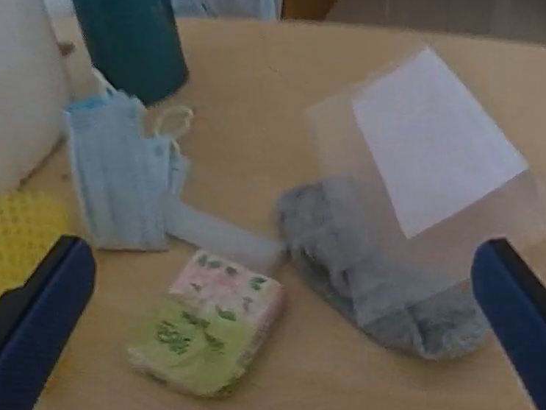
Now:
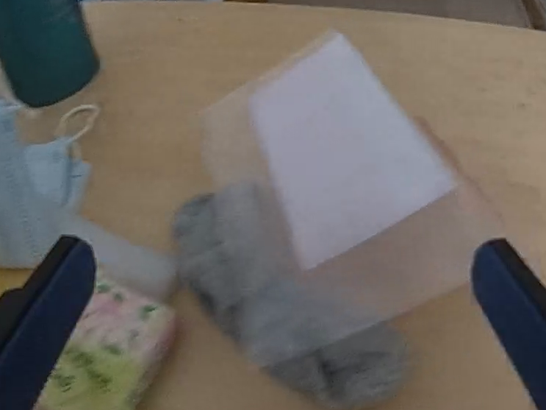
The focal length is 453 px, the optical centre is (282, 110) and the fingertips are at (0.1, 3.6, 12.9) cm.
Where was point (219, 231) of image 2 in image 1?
[328, 209]
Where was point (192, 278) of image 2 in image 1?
[306, 249]
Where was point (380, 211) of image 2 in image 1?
[464, 191]
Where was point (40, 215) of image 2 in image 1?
[152, 199]
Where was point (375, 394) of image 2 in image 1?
[467, 345]
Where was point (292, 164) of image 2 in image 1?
[392, 153]
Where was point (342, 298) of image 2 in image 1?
[431, 266]
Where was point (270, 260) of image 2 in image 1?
[370, 235]
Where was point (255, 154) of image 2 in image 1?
[358, 146]
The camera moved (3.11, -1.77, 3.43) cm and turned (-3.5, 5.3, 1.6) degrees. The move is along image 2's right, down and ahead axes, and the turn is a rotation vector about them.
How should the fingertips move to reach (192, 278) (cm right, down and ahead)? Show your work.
In image 1: (306, 249)
Lens distortion: too large to triangulate
Depth ≈ 19.8 cm
Right of the camera ≈ -4.2 cm
Down from the camera ≈ 7.8 cm
From the fingertips = (right, down, depth) - fingertips = (-4.2, 7.8, 19.8) - (0.1, 3.6, 12.9) = (-4.3, 4.2, 6.9) cm
Would the fingertips close on that exact spot? no
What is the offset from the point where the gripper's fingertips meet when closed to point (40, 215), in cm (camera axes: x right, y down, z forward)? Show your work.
In image 1: (152, 199)
Lens distortion: too large to triangulate
Depth ≈ 20.7 cm
Right of the camera ≈ -12.7 cm
Down from the camera ≈ 5.4 cm
From the fingertips = (right, down, depth) - fingertips = (-12.7, 5.4, 20.7) - (0.1, 3.6, 12.9) = (-12.8, 1.8, 7.8) cm
Would the fingertips close on that exact spot? no
